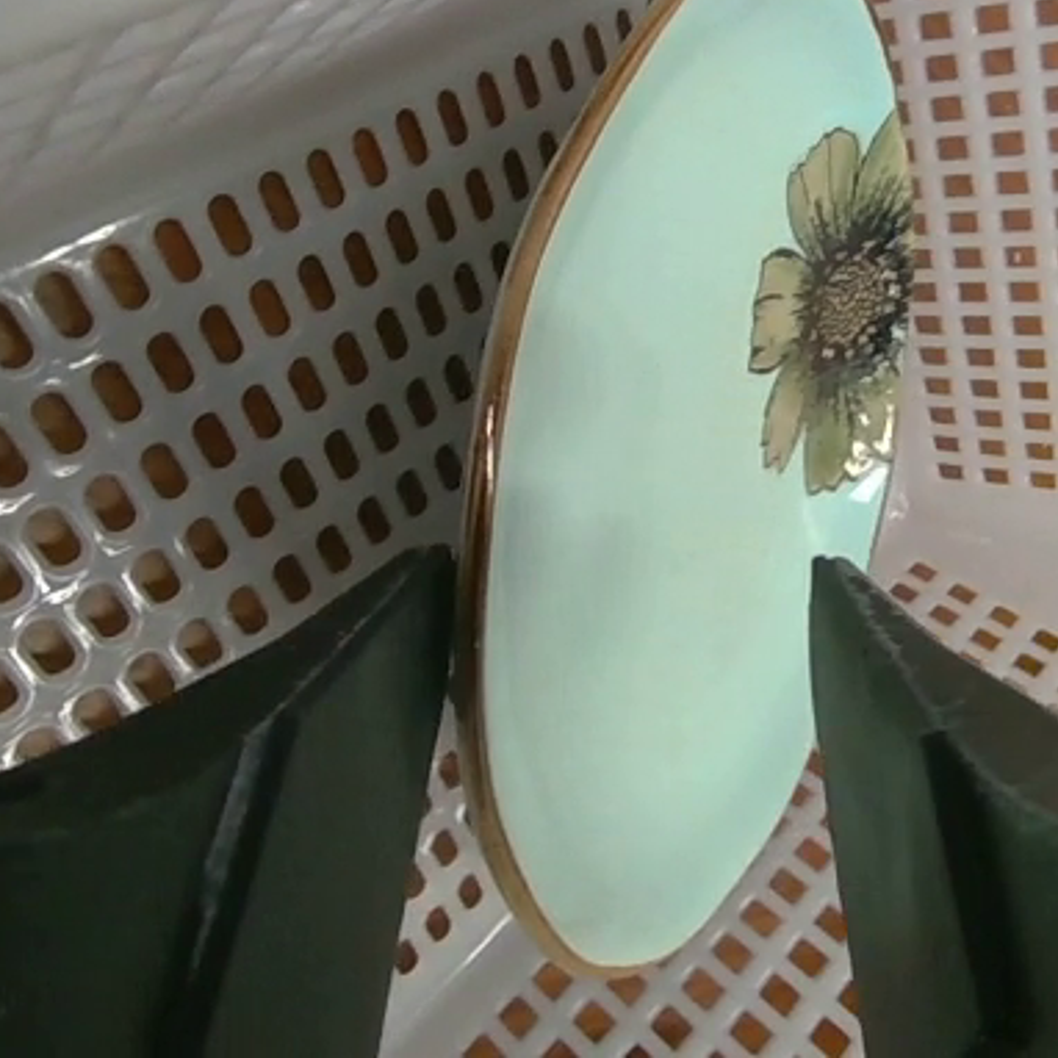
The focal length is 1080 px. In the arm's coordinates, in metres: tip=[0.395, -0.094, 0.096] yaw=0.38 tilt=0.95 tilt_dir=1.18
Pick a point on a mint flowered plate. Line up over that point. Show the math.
Mint flowered plate: pixel (699, 330)
Where the gripper would land: (540, 545)
Error right in the picture ≈ 0.049 m
Error up in the picture ≈ 0.026 m
Picture right, in the arm's axes = (cos(yaw), sin(yaw)) = (cos(0.38), sin(0.38)) = (0.929, 0.371)
Picture up, in the arm's axes = (-sin(yaw), cos(yaw)) = (-0.371, 0.929)
Move = error right · picture right + error up · picture up = 0.049 · (0.929, 0.371) + 0.026 · (-0.371, 0.929) = (0.036, 0.042) m
Target = tip + move = (0.395, -0.094) + (0.036, 0.042) = (0.431, -0.052) m
Length of the move = √(0.036² + 0.042²) = 0.055 m
Lined up to begin with (within 0.02 m)? 0.055 ≥ 0.02, so no
